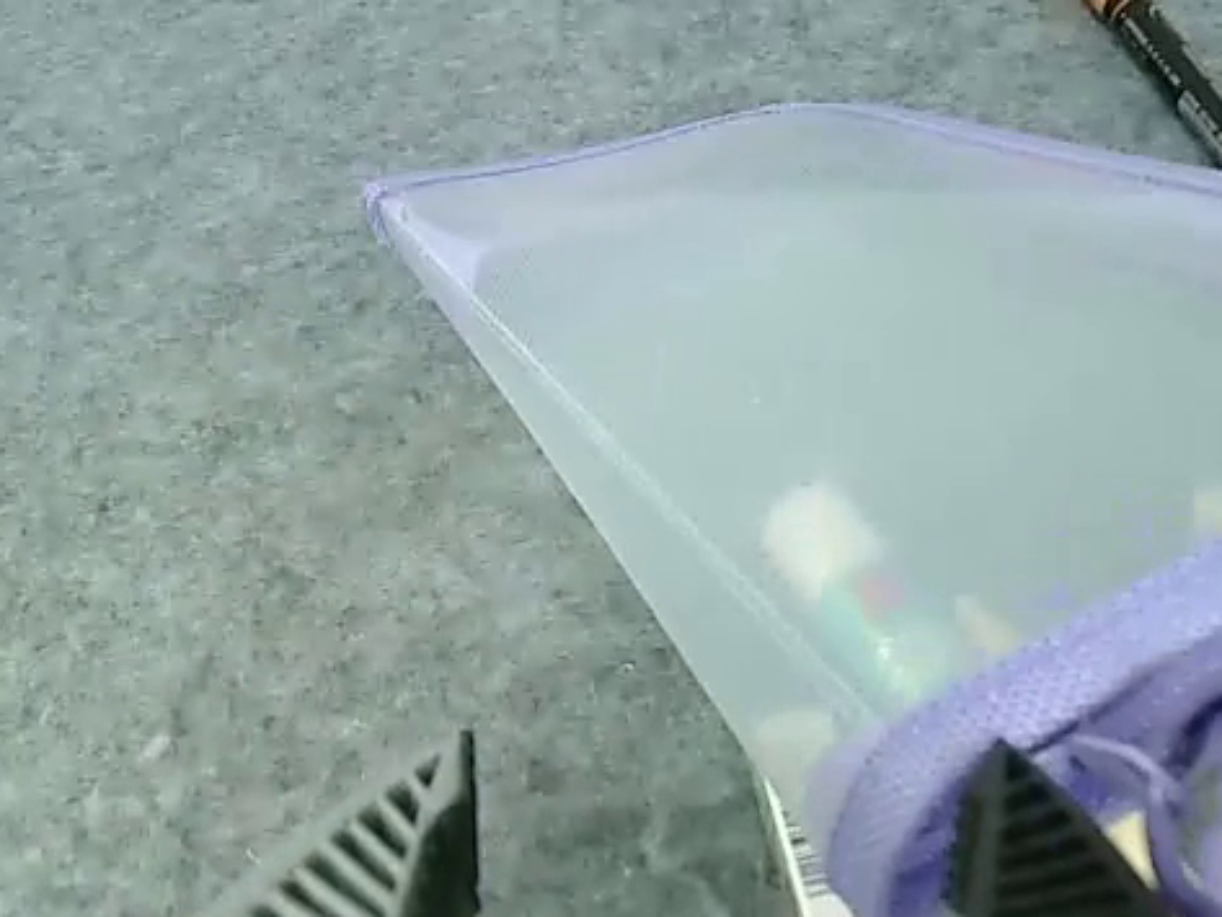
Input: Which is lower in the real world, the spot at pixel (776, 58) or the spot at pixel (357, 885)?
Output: the spot at pixel (776, 58)
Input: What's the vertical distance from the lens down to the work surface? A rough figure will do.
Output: 0.21 metres
